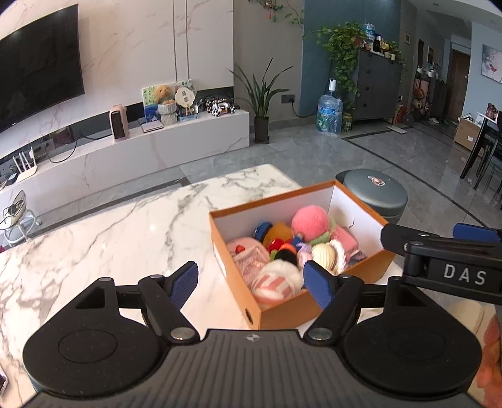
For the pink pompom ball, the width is 3.1 inches.
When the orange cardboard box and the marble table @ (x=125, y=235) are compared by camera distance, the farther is the marble table.
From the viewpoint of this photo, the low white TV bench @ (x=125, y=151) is 54.3 inches away.
